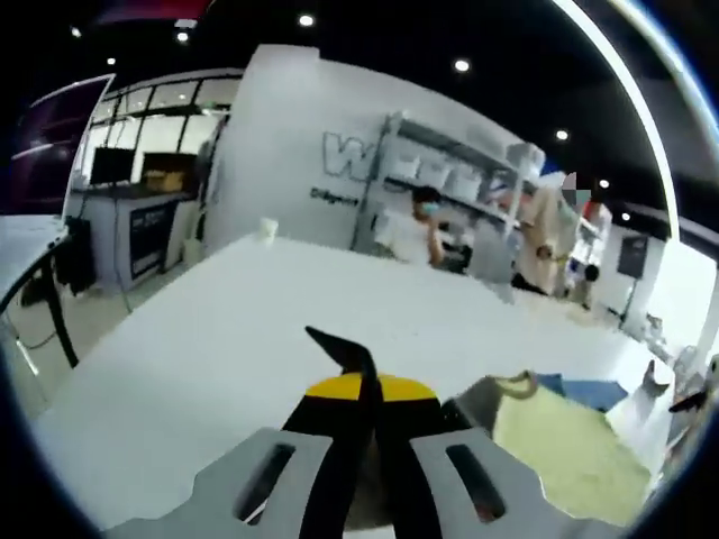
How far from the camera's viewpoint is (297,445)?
49mm

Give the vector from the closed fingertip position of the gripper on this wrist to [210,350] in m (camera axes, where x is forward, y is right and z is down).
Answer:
(0.007, -0.102, 0.004)

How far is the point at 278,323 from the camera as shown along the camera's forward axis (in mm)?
184

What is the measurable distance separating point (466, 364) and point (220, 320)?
246mm

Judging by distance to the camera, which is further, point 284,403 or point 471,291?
point 471,291

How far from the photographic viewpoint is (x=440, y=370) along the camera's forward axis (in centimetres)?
21.3

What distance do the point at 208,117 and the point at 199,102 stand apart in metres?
0.377

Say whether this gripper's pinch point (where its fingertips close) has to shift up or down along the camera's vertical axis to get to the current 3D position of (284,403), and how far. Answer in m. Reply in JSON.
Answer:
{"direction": "down", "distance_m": 0.033}

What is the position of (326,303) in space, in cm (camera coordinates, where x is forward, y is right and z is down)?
(23.6, -3.9, 3.3)

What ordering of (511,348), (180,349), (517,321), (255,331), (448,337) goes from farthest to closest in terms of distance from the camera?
1. (517,321)
2. (511,348)
3. (448,337)
4. (255,331)
5. (180,349)

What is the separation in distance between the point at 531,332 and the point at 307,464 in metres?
0.528

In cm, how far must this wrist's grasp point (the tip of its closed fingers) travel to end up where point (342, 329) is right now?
8.9

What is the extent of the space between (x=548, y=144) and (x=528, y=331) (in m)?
2.748

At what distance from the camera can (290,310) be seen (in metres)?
0.205

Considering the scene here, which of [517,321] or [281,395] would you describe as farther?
[517,321]

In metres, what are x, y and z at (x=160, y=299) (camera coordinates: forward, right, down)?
(0.142, -0.168, 0.024)

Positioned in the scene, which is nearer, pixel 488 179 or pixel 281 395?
pixel 281 395

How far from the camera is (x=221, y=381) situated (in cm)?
11.8

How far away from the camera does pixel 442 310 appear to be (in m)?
0.326

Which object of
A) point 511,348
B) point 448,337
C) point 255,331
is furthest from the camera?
point 511,348

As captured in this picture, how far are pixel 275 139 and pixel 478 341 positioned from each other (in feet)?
5.920

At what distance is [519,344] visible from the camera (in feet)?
1.102

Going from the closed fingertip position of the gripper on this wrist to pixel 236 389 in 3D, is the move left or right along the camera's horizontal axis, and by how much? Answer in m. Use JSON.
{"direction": "left", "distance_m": 0.077}

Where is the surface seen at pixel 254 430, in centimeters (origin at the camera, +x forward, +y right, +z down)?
(10.2, -6.2, 9.0)

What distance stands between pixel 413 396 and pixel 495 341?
11.44 inches

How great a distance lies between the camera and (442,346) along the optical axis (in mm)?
249

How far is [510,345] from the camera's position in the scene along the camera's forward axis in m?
0.318
